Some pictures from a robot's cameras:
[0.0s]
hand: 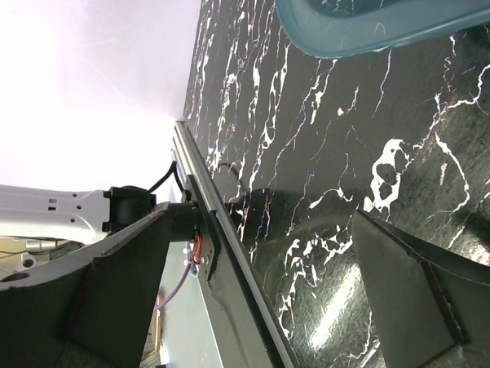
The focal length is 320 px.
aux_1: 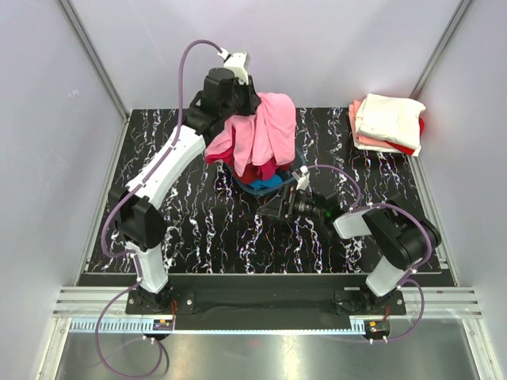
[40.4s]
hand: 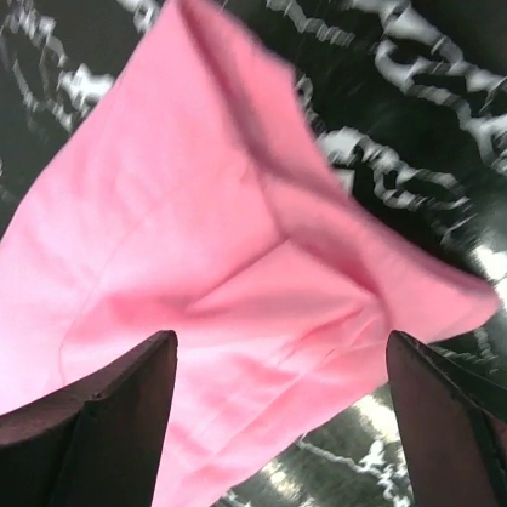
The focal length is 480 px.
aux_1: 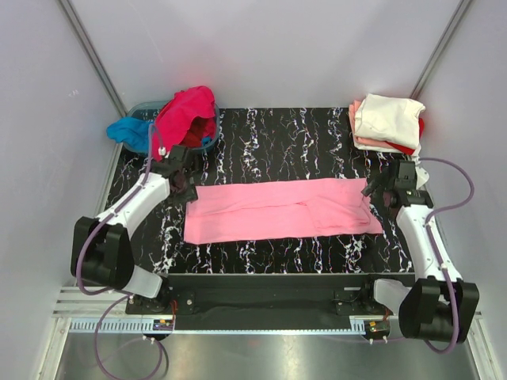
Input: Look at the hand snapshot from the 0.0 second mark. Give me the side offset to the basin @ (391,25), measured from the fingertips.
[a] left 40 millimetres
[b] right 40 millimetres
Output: [b]
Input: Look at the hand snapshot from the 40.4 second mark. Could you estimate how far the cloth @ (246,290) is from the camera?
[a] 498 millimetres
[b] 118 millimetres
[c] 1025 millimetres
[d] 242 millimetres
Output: [d]
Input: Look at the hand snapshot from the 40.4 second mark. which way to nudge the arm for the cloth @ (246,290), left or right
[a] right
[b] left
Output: [b]
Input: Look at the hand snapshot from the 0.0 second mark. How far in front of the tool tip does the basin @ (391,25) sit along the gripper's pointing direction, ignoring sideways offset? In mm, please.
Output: 13 millimetres
